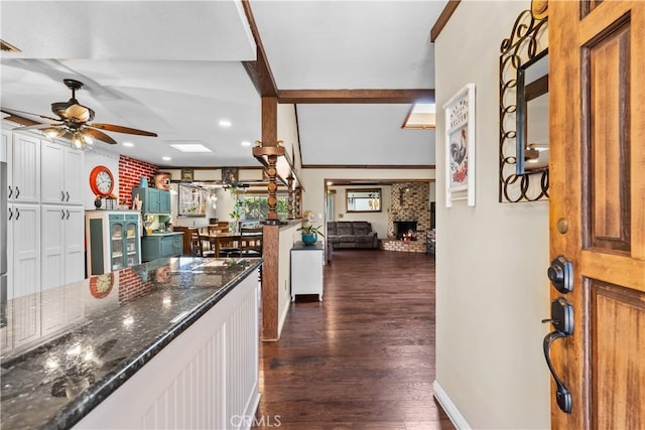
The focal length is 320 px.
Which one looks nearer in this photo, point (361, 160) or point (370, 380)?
point (370, 380)

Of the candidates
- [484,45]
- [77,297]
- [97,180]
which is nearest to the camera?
[77,297]

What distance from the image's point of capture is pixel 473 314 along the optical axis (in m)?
1.62

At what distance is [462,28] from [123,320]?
2032 mm

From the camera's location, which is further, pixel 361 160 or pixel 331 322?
pixel 361 160

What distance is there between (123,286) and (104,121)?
371cm

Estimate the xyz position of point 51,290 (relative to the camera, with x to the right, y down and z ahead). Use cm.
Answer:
(-99, 28, 116)

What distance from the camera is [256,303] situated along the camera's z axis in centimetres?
197

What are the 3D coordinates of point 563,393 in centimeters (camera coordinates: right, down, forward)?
(60, 45, 79)

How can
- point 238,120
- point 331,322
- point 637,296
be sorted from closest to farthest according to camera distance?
point 637,296, point 331,322, point 238,120

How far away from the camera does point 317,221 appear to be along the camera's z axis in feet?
24.3

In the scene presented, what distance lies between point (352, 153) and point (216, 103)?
3686 mm

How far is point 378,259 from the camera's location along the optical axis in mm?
8008

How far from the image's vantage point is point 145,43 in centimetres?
189

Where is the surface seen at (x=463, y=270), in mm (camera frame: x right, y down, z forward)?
(774, 305, 1749)

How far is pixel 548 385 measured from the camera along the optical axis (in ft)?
3.66

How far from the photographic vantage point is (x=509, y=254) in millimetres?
1309

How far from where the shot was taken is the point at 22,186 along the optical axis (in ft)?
12.0

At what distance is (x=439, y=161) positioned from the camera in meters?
2.10

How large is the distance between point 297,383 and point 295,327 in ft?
3.47

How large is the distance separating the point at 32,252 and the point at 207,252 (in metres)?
3.11

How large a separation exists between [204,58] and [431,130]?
4.63 m

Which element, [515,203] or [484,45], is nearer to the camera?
[515,203]
